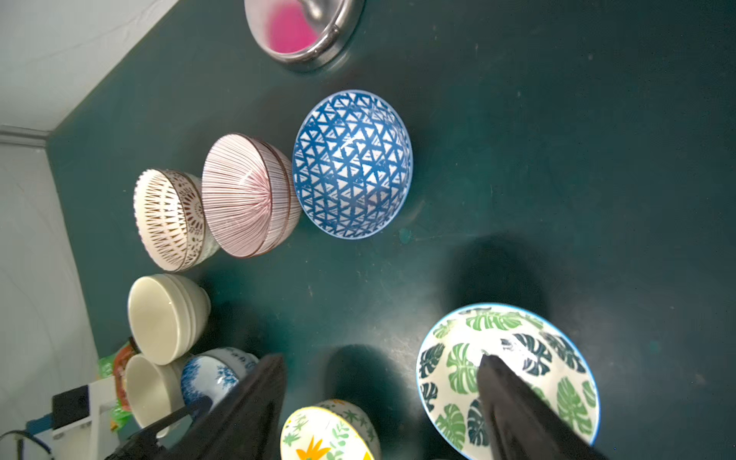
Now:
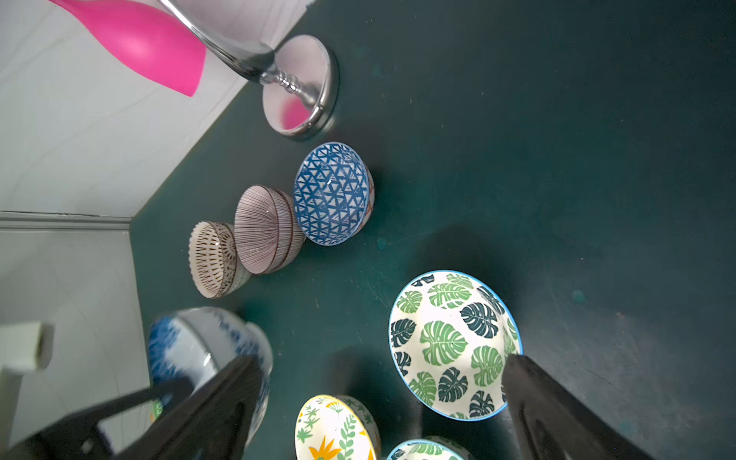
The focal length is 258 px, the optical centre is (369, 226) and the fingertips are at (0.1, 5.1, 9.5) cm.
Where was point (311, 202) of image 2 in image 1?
[315, 169]
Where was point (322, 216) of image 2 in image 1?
[329, 189]
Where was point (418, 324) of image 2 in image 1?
[446, 346]
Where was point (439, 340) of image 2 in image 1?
[467, 364]
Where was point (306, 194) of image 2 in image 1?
[309, 157]
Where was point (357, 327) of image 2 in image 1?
[360, 326]
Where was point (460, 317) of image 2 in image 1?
[500, 345]
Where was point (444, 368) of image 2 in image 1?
[471, 398]
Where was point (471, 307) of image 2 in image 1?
[517, 337]
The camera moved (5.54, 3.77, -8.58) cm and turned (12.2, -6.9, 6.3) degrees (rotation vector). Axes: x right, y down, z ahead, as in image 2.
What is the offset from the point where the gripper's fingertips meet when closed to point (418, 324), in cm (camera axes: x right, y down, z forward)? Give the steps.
Same point in image 1: (446, 346)
Lens distortion: small
With the camera's turn undone = (446, 346) rotated by (-12.2, 6.9, -6.3) degrees = (514, 417)
Disparity in x = 514 - 418 = 96 px
Pixels from centre = 514 - 369 = 145 px
Depth = (focal length * move right - pixels from centre * move ahead) / disparity = (258 * 5.54 - 145 * (-8.58)) / 96 = (1429.32 - (-1244.1)) / 96 = 2673.42 / 96 = 27.8 cm
Right of the camera: about 5.2 cm
Down from the camera: about 9.8 cm
From the fingertips = (right, down, depth) - fingertips = (5.2, 9.8, 27.8) - (0.1, 5.1, 9.5) = (5.1, 4.7, 18.3) cm
Between the fingers? no
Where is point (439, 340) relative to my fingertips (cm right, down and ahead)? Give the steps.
Same point in image 1: (467, 364)
Lens distortion: small
With the camera's turn undone = (467, 364) rotated by (-12.2, 6.9, -6.3) degrees = (546, 441)
Disparity in x = 546 - 439 = 107 px
Pixels from centre = 546 - 369 = 177 px
Depth = (focal length * move right - pixels from centre * move ahead) / disparity = (258 * 5.54 - 177 * (-8.58)) / 107 = (1429.32 - (-1518.66)) / 107 = 2947.98 / 107 = 27.6 cm
Right of the camera: about 7.4 cm
Down from the camera: about 11.3 cm
From the fingertips = (right, down, depth) - fingertips = (7.4, 11.3, 27.6) - (0.1, 5.1, 9.5) = (7.3, 6.2, 18.1) cm
Between the fingers? no
